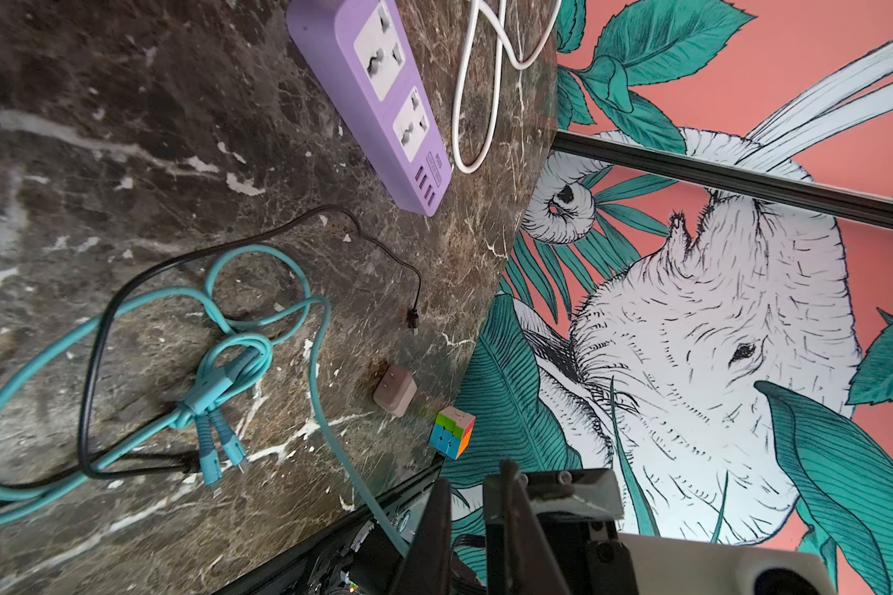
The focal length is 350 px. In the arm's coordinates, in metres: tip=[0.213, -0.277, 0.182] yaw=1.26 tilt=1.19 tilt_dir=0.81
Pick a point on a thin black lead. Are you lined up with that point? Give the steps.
Thin black lead: at (93, 374)
Where the gripper would land if it went straight down: (95, 297)
Error right in the picture ≈ -0.021 m
Error up in the picture ≈ -0.011 m
Picture right, in the arm's axes = (cos(yaw), sin(yaw)) = (cos(1.26), sin(1.26)) = (0.306, 0.952)
Picture up, in the arm's axes = (-sin(yaw), cos(yaw)) = (-0.952, 0.306)
Move = error right × picture right + error up × picture up = -0.021 × (0.306, 0.952) + (-0.011) × (-0.952, 0.306) = (0.004, -0.023) m
Goal = tip + move = (0.213, -0.277) + (0.004, -0.023) = (0.217, -0.300) m
Distance to move = √(0.004² + (-0.023)²) = 0.023 m
Lined up (within 0.02 m)? 0.023 ≥ 0.02, so no
